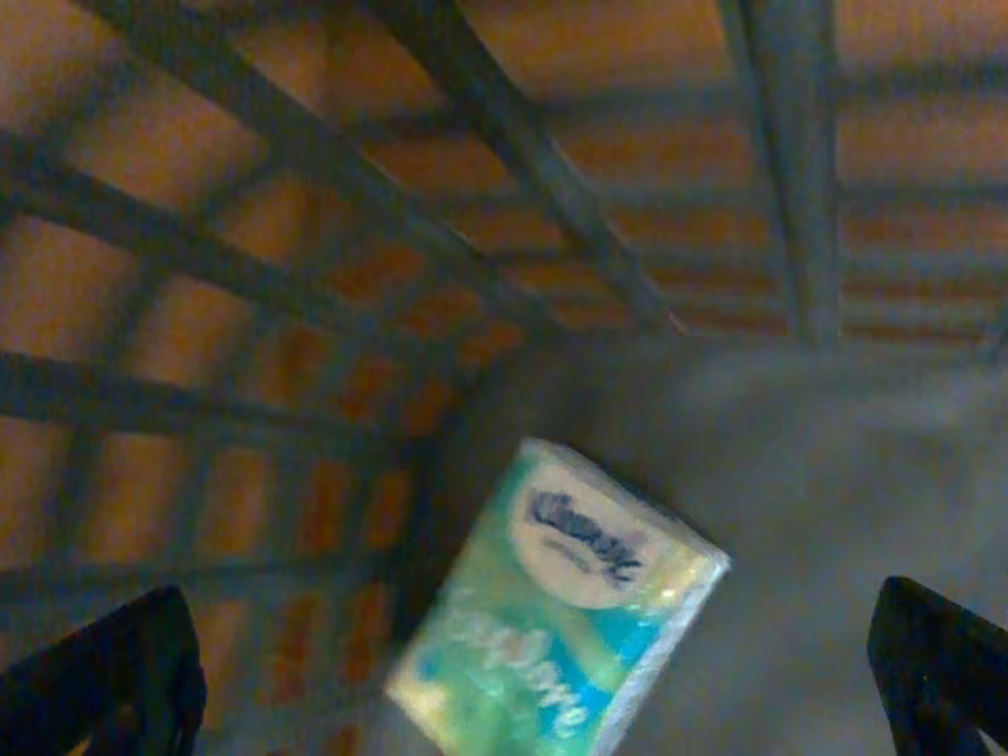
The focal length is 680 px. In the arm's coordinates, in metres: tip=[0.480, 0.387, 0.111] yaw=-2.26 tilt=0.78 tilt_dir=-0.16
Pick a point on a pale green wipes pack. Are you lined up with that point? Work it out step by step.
Pale green wipes pack: pixel (584, 574)
Where the gripper would land if it went straight down: (652, 585)
Error right in the picture ~ -0.014 m
Error up in the picture ~ 0.001 m
Picture right, in the arm's axes = (cos(yaw), sin(yaw)) = (cos(-2.26), sin(-2.26)) = (-0.636, -0.772)
Picture up, in the arm's axes = (-sin(yaw), cos(yaw)) = (0.772, -0.636)
Move = error right * picture right + error up * picture up = -0.014 * (-0.636, -0.772) + 0.001 * (0.772, -0.636) = (0.010, 0.010) m
Goal = tip + move = (0.480, 0.387) + (0.010, 0.010) = (0.490, 0.397) m
Distance to move = sqrt(0.010**2 + 0.010**2) = 0.014 m
Lined up (within 0.02 m)? 0.014 < 0.02, so yes
